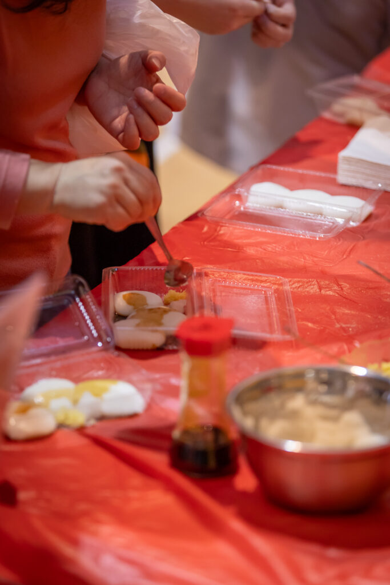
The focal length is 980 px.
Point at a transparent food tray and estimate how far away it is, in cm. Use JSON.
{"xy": [214, 297], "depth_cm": 106.6}
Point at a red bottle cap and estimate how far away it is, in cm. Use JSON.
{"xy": [205, 335], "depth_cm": 78.9}
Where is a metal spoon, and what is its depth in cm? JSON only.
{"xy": [174, 265], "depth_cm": 109.3}
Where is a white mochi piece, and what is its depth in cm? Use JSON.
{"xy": [45, 387], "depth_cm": 90.0}
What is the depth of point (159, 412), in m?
0.894
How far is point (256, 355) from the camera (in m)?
0.978
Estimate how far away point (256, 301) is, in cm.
107.1
